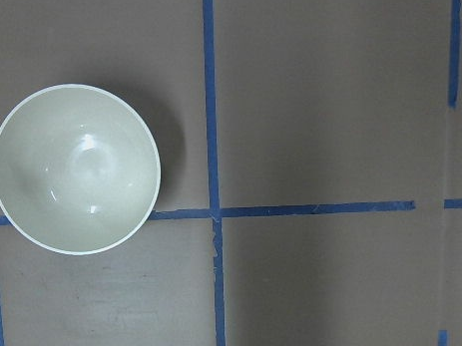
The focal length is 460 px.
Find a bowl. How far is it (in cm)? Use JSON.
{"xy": [77, 161], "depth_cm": 47.6}
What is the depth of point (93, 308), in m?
0.502
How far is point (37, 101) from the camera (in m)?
0.409
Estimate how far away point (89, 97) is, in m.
0.421
